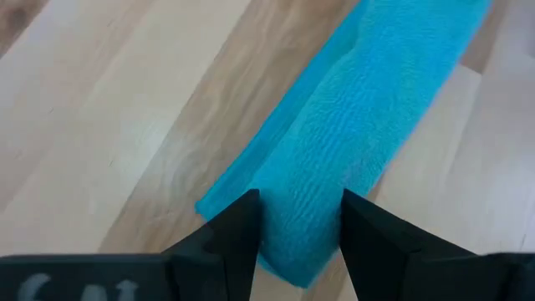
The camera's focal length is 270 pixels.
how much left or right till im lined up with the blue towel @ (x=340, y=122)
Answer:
Right: 0.7 inches.
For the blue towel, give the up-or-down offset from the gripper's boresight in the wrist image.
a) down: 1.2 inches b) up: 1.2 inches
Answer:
b
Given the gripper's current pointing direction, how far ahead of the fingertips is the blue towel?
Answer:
0.4 inches.
